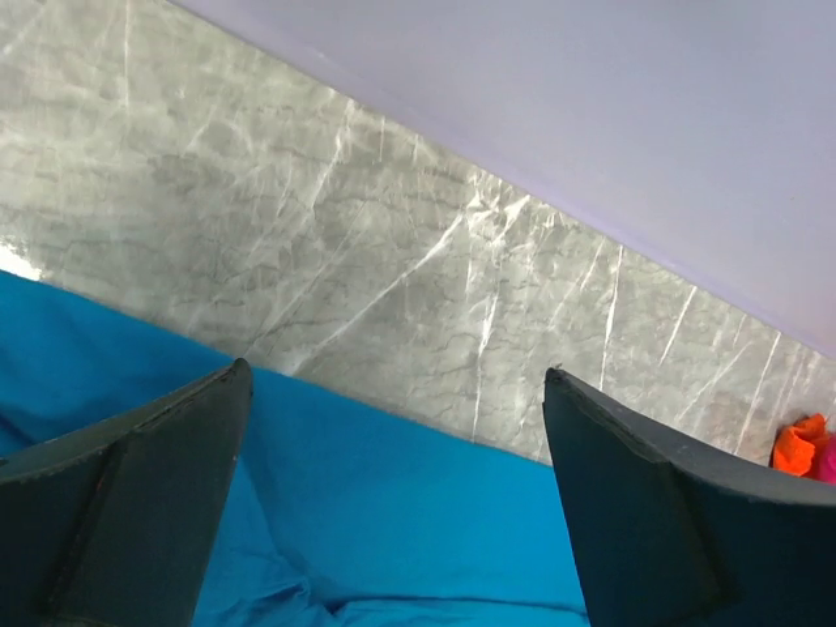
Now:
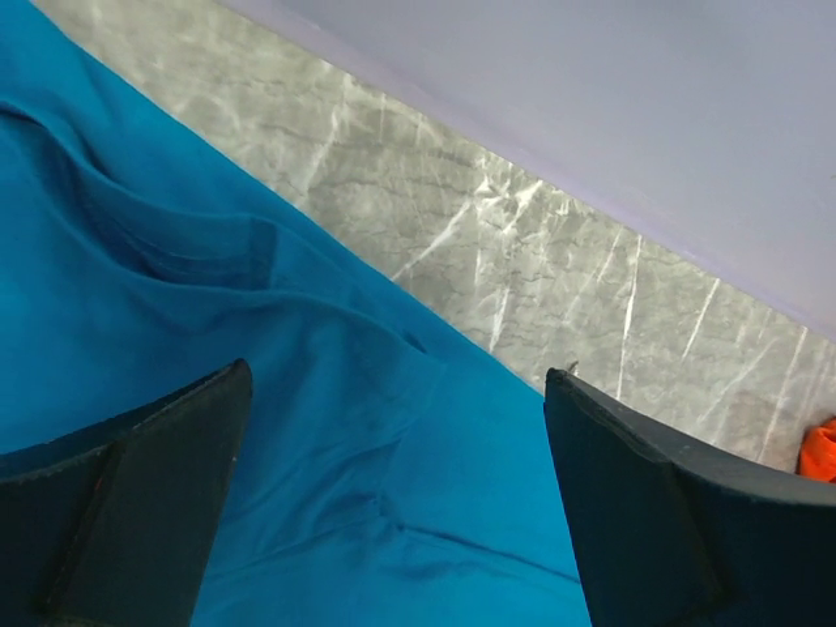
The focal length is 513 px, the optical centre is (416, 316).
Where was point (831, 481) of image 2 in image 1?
[805, 476]
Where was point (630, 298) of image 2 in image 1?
[611, 304]
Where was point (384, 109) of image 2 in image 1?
[384, 131]
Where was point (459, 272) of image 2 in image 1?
[451, 280]
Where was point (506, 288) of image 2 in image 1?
[495, 295]
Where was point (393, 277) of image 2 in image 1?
[391, 286]
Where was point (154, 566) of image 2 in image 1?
on the gripper
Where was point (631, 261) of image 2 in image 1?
[613, 270]
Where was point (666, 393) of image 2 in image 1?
[645, 394]
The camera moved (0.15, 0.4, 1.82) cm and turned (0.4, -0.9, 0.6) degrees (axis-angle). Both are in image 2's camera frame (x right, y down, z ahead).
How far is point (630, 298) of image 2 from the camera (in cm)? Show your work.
Match in image 1: (611, 304)
Lens distortion: small
Without the rotation = (611, 304) rotated by (-0.4, 0.9, -0.6) degrees = (620, 305)
Parallax in x = 620 - 630 = -10 px
Pixels from centre = 620 - 416 = 204 px
Depth = (focal length · move right - pixels from centre · move ahead) / parallax = (513 · 0.15 - 204 · 1.82) / (-10) = (76.95 - 371.28) / (-10) = -294.33 / (-10) = 29.4 cm
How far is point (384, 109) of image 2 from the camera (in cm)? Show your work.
Match in image 1: (384, 131)
Lens distortion: small
Without the rotation = (384, 131) rotated by (-0.4, 0.9, -0.6) degrees = (390, 135)
Parallax in y = 135 - 109 = 26 px
Pixels from centre = 135 - 316 = -181 px
Depth = (focal length · move down - pixels from centre · move ahead) / parallax = (513 · 0.4 - (-181) · 1.82) / 26 = (205.2 - (-329.42)) / 26 = 534.62 / 26 = 20.6 cm
